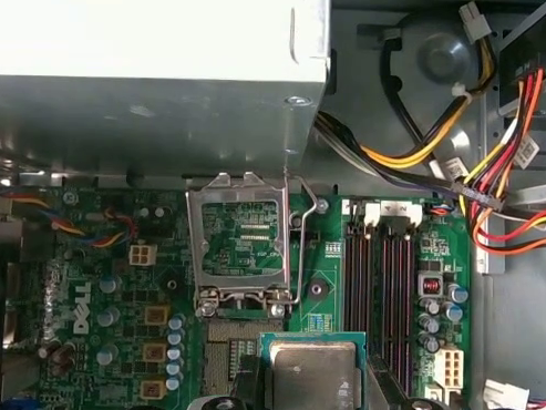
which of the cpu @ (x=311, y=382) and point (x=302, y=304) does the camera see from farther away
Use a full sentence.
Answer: Looking at the cpu @ (x=311, y=382) and point (x=302, y=304), the one further back is point (x=302, y=304).
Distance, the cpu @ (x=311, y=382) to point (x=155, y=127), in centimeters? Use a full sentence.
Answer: The cpu @ (x=311, y=382) and point (x=155, y=127) are 10.1 centimeters apart.
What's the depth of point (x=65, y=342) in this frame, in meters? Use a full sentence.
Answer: Point (x=65, y=342) sits 0.226 meters from the camera.
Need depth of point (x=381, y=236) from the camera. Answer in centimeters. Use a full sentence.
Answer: From the lens, point (x=381, y=236) is about 22.3 centimeters away.
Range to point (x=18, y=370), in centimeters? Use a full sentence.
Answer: The camera is separated from point (x=18, y=370) by 20.5 centimeters.
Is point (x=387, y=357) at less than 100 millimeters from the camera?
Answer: no
